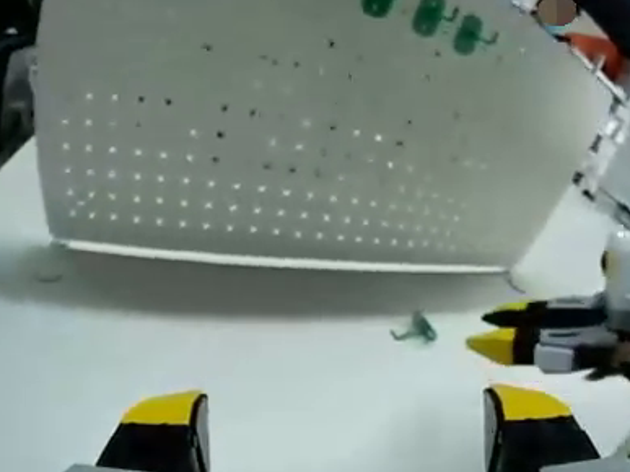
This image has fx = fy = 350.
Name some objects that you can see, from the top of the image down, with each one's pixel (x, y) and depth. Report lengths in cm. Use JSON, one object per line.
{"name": "green plastic hook", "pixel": [469, 34], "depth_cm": 29.2}
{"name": "green plastic hook", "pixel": [420, 327], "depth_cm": 39.4}

